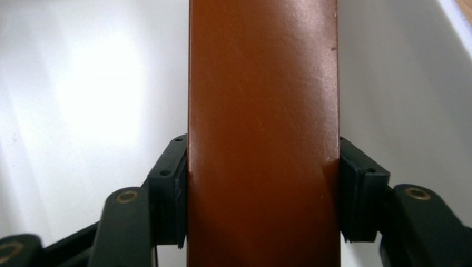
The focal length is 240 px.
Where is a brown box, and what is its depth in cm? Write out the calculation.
Pixel: (262, 134)
Edge pixels: (189, 133), (338, 133)
Apparent size = 338 - 189 = 149 px
True size: about 4.7 cm
Distance = focal length * true size / apparent size = 240 * 4.7 / 149 = 7.6 cm
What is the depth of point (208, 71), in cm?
7.7
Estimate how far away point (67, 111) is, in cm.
13.6
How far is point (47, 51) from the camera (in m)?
0.140
